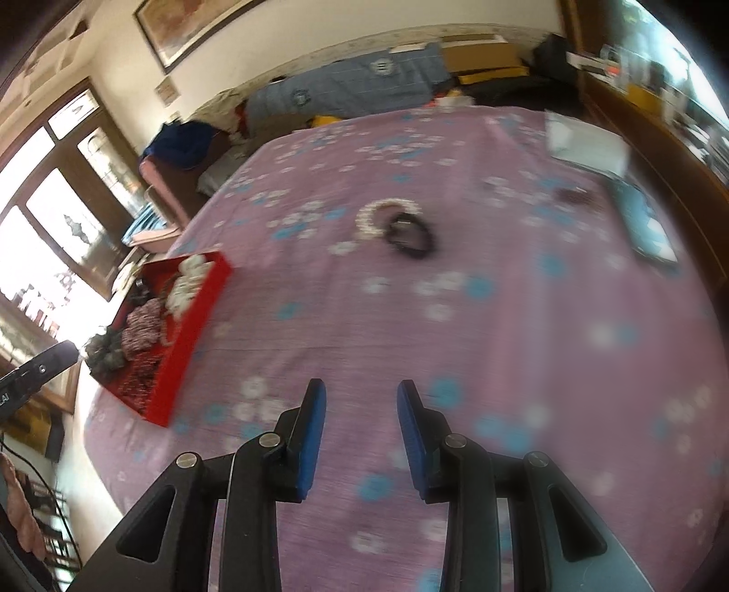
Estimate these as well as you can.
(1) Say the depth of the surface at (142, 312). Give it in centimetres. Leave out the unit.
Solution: 32.1
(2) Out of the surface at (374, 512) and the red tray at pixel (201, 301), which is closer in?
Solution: surface at (374, 512)
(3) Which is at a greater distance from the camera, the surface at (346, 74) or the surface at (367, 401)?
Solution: surface at (346, 74)
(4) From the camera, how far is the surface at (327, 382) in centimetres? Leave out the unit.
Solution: 22.6
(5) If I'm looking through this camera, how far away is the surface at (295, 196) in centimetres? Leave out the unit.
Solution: 41.6
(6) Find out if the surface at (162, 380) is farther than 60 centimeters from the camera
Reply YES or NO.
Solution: NO.
